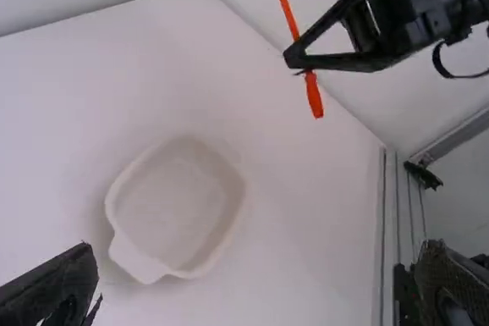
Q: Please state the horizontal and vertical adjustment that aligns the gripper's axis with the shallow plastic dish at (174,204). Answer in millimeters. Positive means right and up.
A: (-106, -192)
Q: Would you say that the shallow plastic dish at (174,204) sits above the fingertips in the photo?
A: yes
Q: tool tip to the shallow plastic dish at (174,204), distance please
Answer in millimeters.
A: 354
